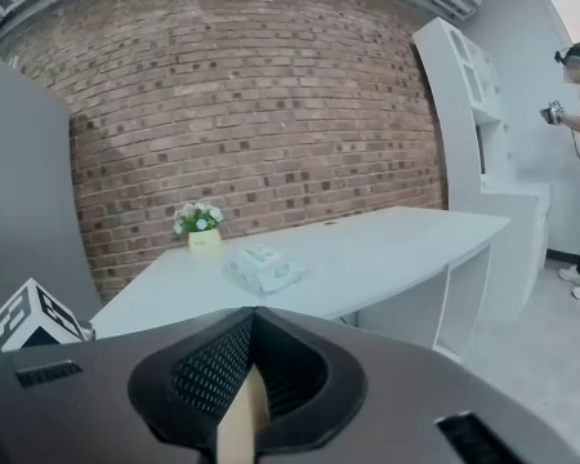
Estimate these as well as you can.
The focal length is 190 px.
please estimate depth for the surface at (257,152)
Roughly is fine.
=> 79 cm
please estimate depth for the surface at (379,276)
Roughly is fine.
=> 37 cm
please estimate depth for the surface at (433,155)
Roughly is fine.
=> 114 cm
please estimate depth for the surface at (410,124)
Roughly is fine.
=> 103 cm
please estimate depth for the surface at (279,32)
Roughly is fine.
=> 69 cm
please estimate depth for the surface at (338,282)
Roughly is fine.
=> 38 cm
